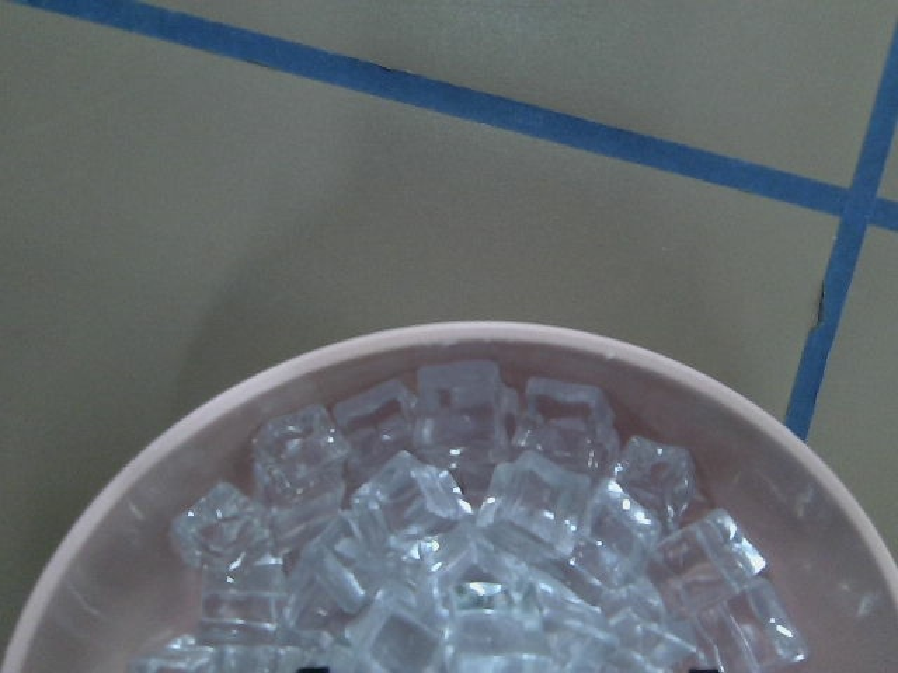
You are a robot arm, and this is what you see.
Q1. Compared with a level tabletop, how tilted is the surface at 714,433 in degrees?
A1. 77°

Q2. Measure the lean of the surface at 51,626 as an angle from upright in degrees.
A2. 14°

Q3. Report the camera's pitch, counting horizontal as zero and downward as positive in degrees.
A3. 84°

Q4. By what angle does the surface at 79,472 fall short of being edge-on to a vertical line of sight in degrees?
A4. 90°

